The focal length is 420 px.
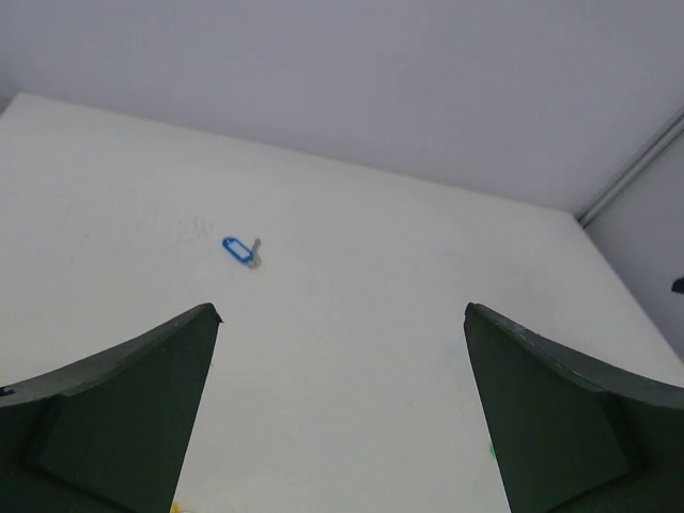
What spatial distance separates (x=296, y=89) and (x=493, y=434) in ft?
2.158

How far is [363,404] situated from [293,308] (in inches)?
5.64

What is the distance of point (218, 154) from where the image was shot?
26.75 inches

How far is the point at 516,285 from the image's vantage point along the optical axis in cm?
69.0

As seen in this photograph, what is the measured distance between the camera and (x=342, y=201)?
698mm

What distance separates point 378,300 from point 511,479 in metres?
0.465

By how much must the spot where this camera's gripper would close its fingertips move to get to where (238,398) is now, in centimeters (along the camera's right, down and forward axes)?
(-9.7, 11.6, 27.9)

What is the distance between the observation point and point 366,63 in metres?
0.657

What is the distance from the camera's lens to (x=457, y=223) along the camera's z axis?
2.494 feet

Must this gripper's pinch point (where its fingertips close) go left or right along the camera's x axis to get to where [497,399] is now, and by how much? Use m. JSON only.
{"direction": "right", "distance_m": 0.047}

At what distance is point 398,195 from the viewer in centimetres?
76.5

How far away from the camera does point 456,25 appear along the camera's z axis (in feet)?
2.055

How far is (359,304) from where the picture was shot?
55.9 cm

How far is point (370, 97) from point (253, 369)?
1.608 ft

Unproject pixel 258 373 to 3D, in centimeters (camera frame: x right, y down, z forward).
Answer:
(-8.4, 11.4, 45.2)

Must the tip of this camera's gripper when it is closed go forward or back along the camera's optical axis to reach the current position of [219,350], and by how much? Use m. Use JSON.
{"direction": "forward", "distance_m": 0.307}

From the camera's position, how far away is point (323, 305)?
53.9 centimetres

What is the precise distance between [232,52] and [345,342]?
0.454 metres

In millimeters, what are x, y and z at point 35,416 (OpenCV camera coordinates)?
(-45, 22, 64)

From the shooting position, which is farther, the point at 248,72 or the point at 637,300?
the point at 637,300

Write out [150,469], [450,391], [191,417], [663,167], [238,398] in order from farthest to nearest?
[663,167], [450,391], [238,398], [191,417], [150,469]

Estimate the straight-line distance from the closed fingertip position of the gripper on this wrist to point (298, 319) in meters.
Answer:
0.370

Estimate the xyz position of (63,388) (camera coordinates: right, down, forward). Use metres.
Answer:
(-0.049, 0.022, 0.076)

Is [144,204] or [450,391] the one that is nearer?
[450,391]

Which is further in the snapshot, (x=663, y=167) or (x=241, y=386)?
(x=663, y=167)

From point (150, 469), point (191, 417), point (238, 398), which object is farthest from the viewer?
point (238, 398)

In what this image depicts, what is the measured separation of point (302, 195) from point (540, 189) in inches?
22.34
